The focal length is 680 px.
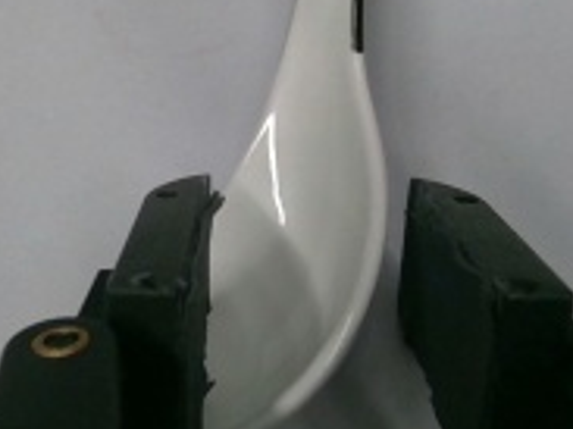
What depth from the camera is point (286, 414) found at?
94 millimetres

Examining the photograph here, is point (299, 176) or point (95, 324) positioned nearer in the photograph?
point (95, 324)

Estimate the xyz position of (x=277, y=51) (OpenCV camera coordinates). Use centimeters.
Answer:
(-0.2, -3.1, 12.9)

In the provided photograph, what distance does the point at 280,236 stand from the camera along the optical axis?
99 millimetres

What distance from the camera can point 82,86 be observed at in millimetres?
130

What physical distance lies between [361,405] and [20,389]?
0.059 metres

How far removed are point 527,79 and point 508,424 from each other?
0.078 metres

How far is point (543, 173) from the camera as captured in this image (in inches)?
4.74

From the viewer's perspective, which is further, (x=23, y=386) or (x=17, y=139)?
(x=17, y=139)

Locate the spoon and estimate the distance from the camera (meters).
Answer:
(314, 195), 0.098 meters

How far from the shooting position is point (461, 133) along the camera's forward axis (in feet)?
0.406

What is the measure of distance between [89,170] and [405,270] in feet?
0.207

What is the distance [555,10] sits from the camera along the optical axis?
13.2cm

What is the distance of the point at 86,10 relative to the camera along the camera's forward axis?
0.137m

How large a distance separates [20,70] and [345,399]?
0.292 feet

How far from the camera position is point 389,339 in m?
0.096

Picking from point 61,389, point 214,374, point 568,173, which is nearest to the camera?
point 61,389

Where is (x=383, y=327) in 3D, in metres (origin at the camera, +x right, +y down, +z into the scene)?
(0.013, 0.016, 0.096)
